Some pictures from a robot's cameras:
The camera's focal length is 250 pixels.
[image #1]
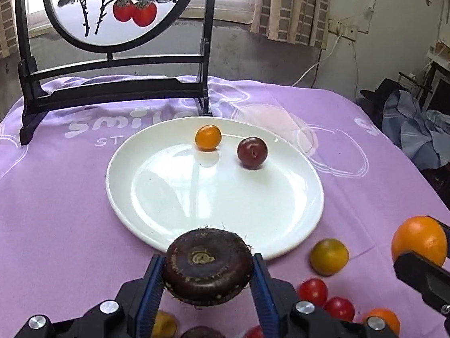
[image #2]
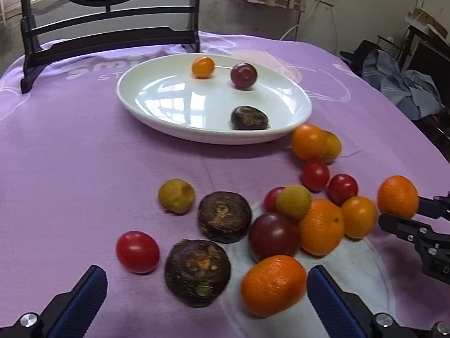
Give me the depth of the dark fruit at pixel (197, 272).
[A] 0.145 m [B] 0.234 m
A
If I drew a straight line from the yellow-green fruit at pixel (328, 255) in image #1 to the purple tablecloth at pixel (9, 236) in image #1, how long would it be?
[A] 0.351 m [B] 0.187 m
A
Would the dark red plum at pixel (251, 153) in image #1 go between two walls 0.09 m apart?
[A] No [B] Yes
B
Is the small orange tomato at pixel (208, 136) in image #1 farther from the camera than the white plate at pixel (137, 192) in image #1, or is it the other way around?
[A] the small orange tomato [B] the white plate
A
